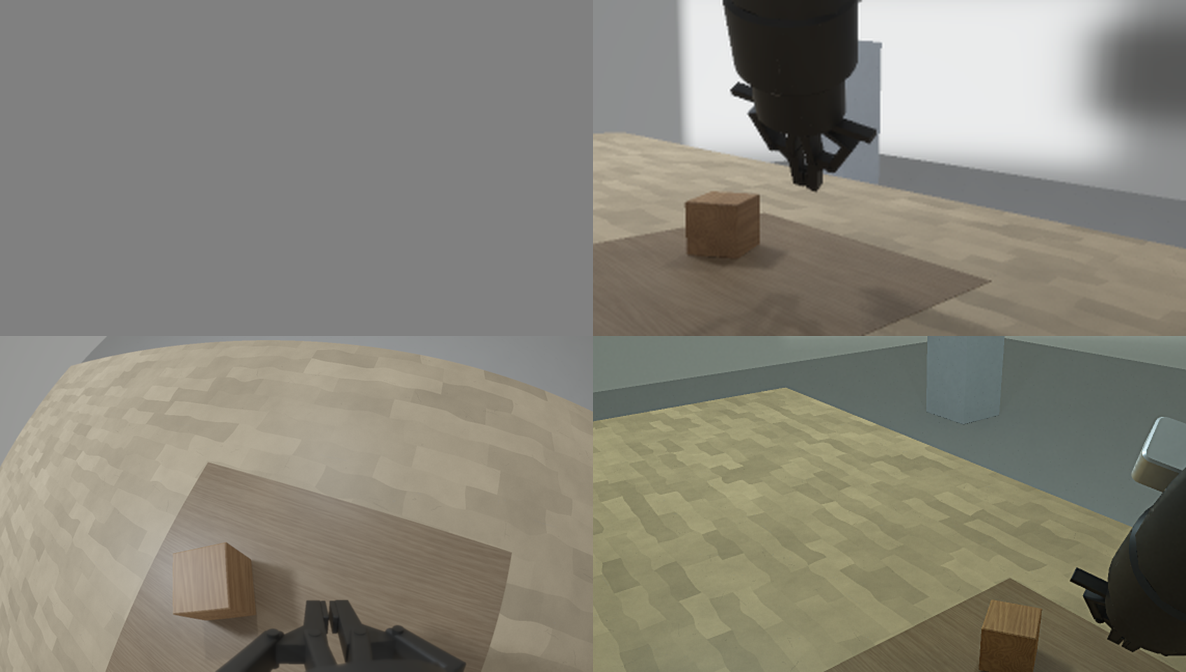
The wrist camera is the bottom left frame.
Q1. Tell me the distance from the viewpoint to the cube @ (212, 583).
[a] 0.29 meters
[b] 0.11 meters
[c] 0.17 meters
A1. c

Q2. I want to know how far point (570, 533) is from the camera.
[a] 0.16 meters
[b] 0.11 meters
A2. a

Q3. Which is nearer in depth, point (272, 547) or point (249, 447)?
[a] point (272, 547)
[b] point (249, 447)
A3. a

